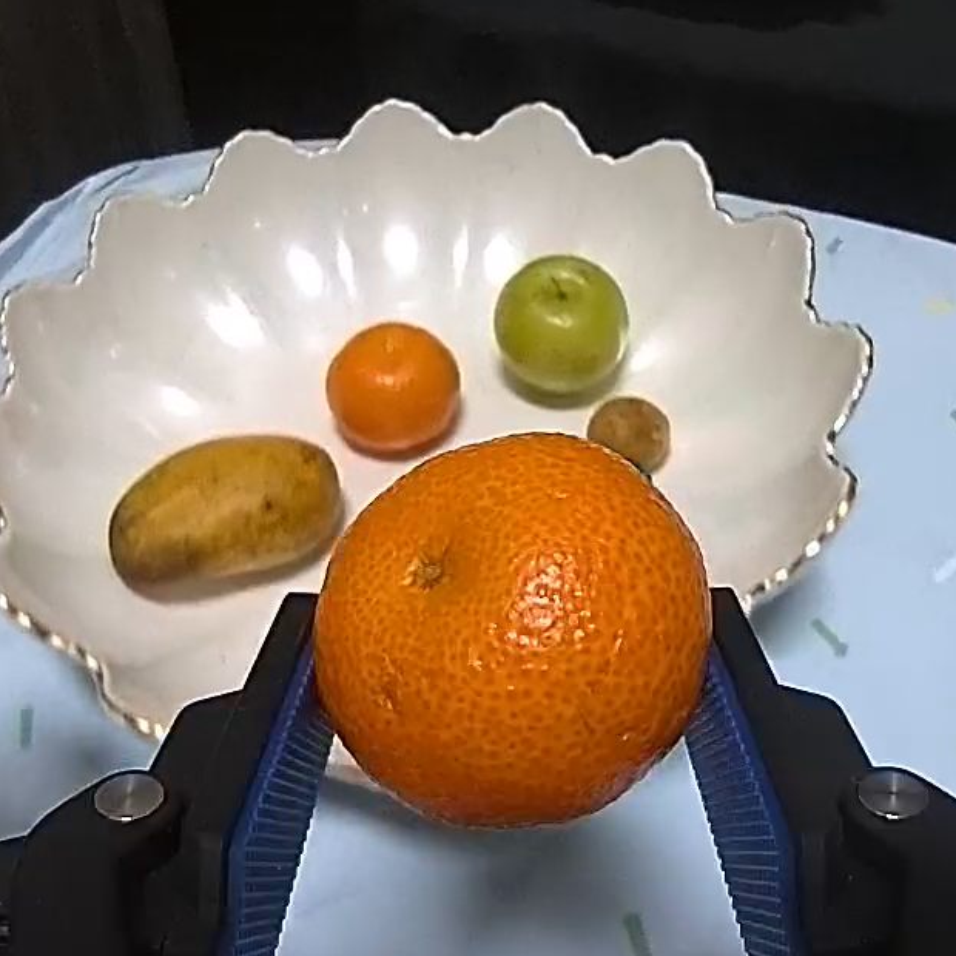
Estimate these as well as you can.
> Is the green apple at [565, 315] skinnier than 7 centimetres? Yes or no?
yes
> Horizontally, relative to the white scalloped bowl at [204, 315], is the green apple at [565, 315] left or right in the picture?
right
